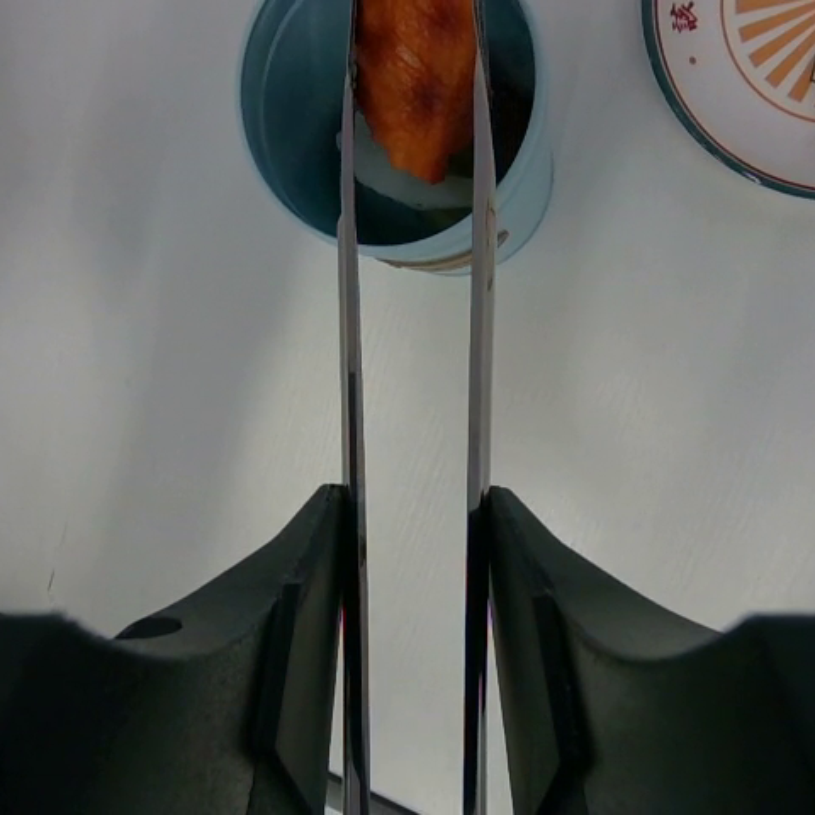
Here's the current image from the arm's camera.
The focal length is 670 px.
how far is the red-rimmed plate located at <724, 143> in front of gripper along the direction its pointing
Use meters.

0.227 m

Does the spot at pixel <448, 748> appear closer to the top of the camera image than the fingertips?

No

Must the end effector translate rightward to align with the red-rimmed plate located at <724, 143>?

Yes

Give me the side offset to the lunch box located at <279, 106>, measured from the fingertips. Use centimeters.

5.2 cm to the left

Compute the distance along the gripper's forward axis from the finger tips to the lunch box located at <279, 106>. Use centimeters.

16.8 cm

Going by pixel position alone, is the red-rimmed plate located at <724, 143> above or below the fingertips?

Above

